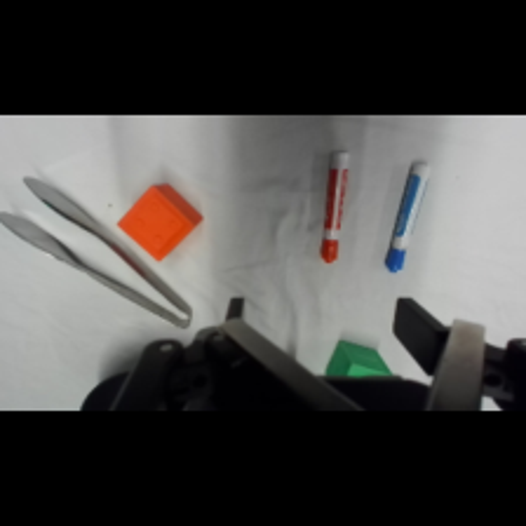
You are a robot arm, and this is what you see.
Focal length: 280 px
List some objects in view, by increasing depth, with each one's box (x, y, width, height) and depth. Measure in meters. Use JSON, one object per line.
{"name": "orange cube", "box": [117, 186, 85, 75], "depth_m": 0.291}
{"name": "red marker", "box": [322, 153, 28, 110], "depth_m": 0.324}
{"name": "blue marker", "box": [385, 162, 45, 110], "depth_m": 0.328}
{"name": "metal tongs", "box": [0, 178, 193, 151], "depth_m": 0.329}
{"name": "green block", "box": [326, 340, 66, 38], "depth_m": 0.357}

